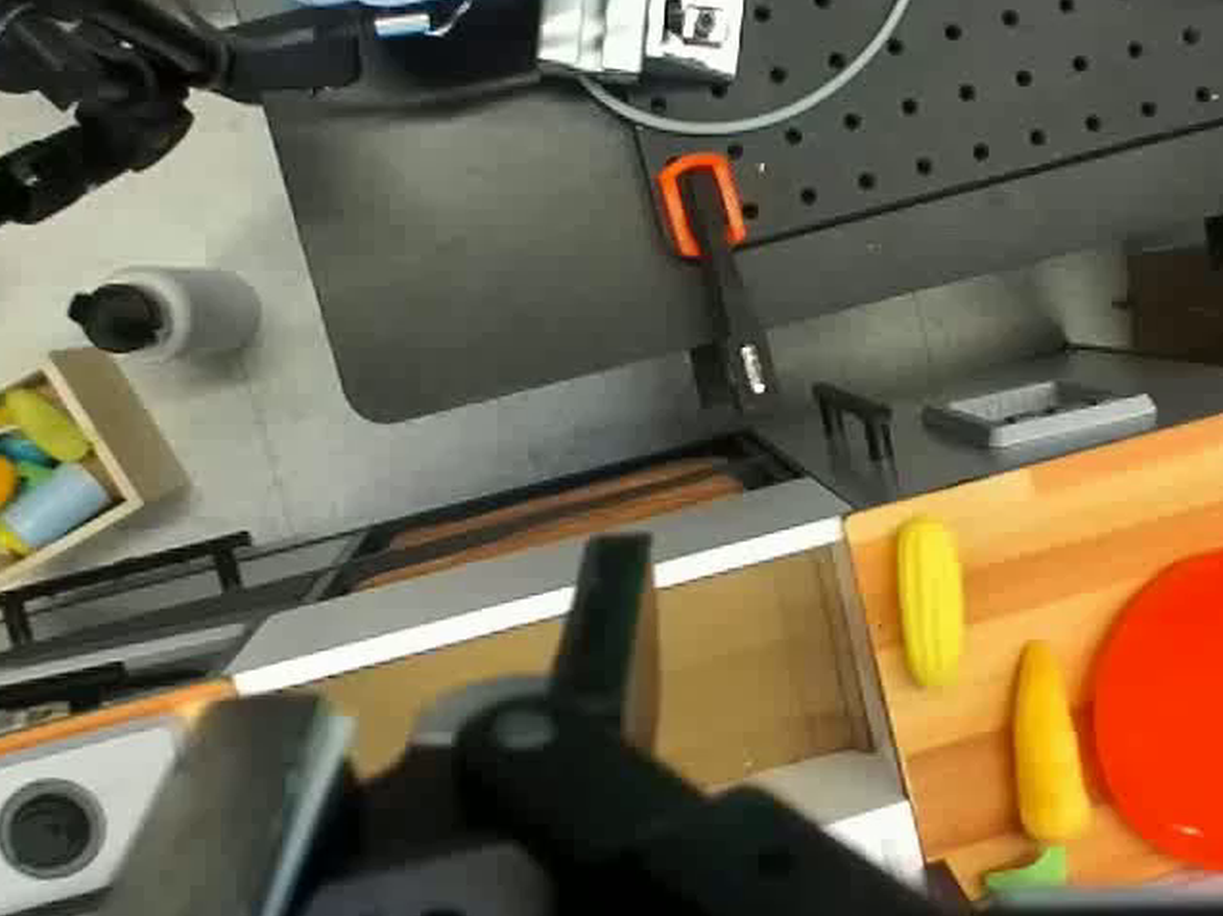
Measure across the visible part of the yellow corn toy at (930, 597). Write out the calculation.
Real span ≈ 9.1 cm
Edges: (924, 516), (938, 687)
Apparent span = √((938 − 924)² + (687 − 516)²) = 172 px
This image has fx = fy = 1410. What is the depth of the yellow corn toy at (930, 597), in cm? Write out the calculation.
Depth = focal length × real span / apparent span = 1410 × 9.1 / 172 = 74.6 cm
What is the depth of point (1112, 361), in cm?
124.8
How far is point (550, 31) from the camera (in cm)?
56.6
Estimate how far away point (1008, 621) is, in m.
0.77
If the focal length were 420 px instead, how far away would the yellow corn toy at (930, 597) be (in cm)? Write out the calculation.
Depth = focal length × real span / apparent span = 420 × 9.1 / 172 = 22.2 cm
